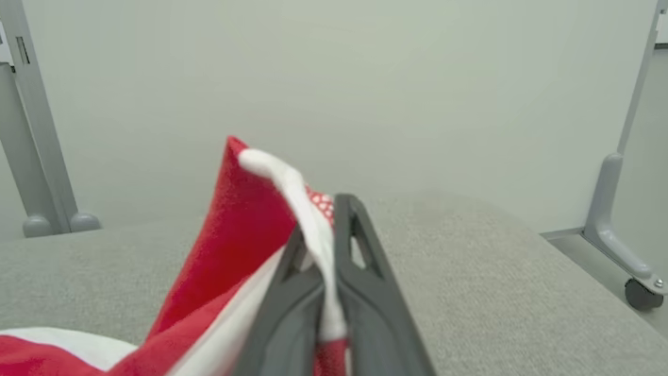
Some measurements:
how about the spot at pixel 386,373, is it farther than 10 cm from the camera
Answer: no
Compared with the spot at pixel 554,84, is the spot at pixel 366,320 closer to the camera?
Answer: yes
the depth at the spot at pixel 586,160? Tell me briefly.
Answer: About 88 cm from the camera.
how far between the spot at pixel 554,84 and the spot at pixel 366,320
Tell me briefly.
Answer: Approximately 83 cm.
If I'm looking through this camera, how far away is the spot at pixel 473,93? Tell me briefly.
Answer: I'd estimate 76 cm.
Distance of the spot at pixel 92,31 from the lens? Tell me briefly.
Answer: Roughly 59 cm from the viewpoint.
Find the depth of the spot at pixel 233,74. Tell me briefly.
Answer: The camera is 66 cm from the spot at pixel 233,74.
